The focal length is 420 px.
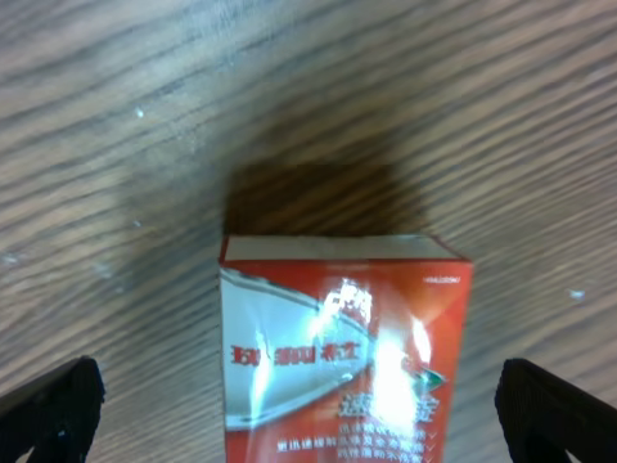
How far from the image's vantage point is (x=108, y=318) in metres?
0.14

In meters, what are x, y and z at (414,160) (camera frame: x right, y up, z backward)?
(0.034, 0.023, -0.136)

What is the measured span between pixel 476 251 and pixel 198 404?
0.388 feet

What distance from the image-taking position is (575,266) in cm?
15.4

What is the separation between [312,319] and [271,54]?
77 millimetres

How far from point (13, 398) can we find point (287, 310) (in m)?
0.06

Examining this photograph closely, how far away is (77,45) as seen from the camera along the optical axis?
0.12 metres

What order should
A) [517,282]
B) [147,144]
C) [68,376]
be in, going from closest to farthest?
1. [68,376]
2. [147,144]
3. [517,282]

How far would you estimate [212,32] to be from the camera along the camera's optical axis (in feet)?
0.39

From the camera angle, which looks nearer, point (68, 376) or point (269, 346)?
point (68, 376)

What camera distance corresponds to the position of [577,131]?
0.452 feet

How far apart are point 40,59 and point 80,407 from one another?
3.79 inches

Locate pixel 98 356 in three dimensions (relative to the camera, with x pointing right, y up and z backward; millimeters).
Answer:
(-77, -46, -149)

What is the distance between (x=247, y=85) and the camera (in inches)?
4.88

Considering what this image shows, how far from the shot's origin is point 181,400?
0.16 meters

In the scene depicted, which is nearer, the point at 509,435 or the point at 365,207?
the point at 509,435

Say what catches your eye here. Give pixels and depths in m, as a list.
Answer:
- red box (336, 360): 0.107 m

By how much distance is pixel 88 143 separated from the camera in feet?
0.41
